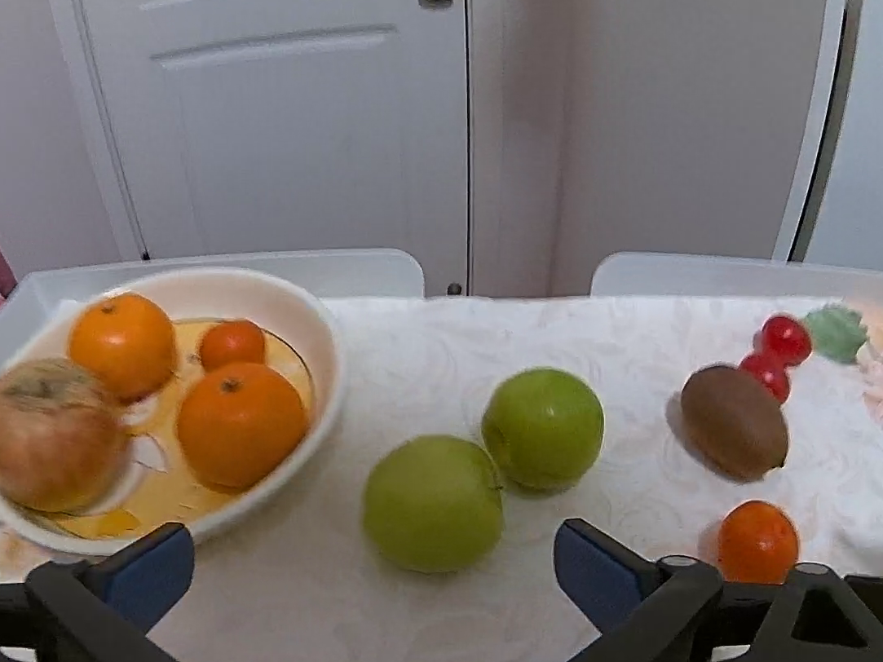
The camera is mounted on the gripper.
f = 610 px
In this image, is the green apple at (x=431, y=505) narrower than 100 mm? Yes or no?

yes

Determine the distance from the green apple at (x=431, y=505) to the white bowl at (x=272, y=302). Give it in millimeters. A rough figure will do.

about 178 mm

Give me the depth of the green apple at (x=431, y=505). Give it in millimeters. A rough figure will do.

about 216 mm

